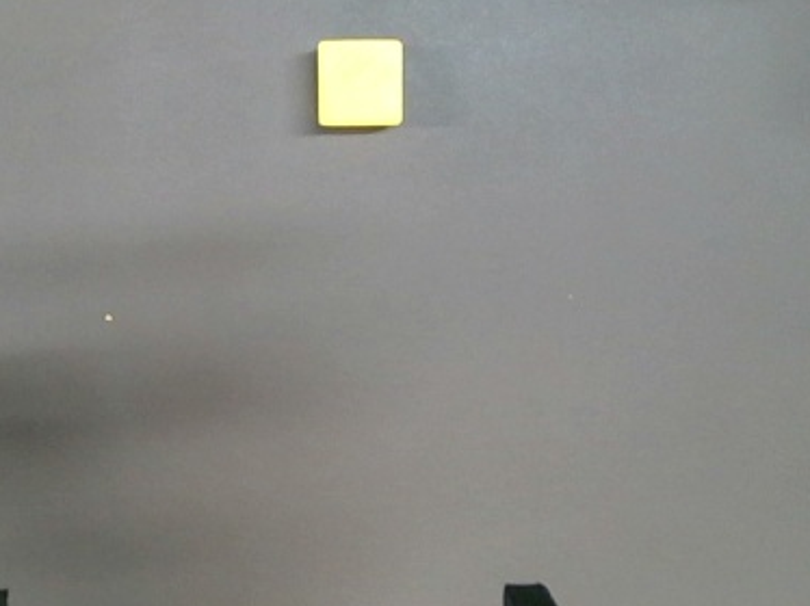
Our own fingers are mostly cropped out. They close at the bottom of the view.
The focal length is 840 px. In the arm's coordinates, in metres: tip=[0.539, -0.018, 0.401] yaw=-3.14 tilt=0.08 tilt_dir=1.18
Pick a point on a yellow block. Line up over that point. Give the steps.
Yellow block: pixel (358, 68)
Where the gripper would land: (308, 274)
Gap right in the picture ~ 0.032 m
Gap up in the picture ~ 0.130 m
Picture right, in the arm's axes = (cos(yaw), sin(yaw)) = (cos(-3.14), sin(-3.14)) = (-1.000, -0.002)
Picture up, in the arm's axes = (-sin(yaw), cos(yaw)) = (0.002, -1.000)
Move = gap right * picture right + gap up * picture up = 0.032 * (-1.000, -0.002) + 0.130 * (0.002, -1.000) = (-0.032, -0.130) m
New position = tip + move = (0.539, -0.018) + (-0.032, -0.130) = (0.507, -0.148) m
Length of the move = sqrt((-0.032)**2 + (-0.130)**2) = 0.134 m
Already lined up (within 0.02 m)? 0.134 >= 0.02, so no
